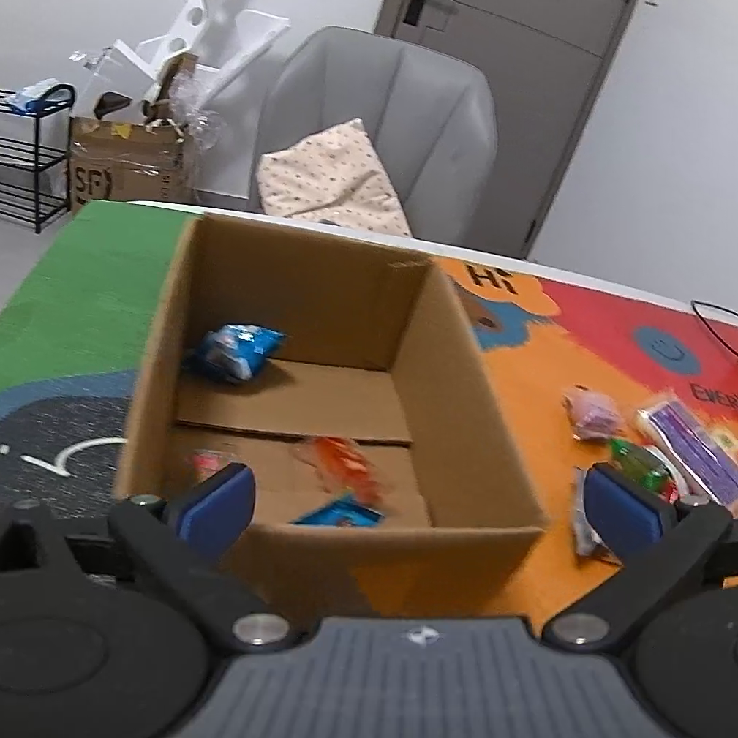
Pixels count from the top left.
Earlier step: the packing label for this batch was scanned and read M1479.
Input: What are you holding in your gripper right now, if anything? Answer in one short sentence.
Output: My gripper is open and isn't holding anything.
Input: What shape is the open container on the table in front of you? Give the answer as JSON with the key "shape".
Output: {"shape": "rectangular"}
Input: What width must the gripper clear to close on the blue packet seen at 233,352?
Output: roughly 38 millimetres
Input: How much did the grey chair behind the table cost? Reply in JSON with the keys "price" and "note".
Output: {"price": null, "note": "The photo can't show what the chair cost."}
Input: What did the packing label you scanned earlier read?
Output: It read M1479.
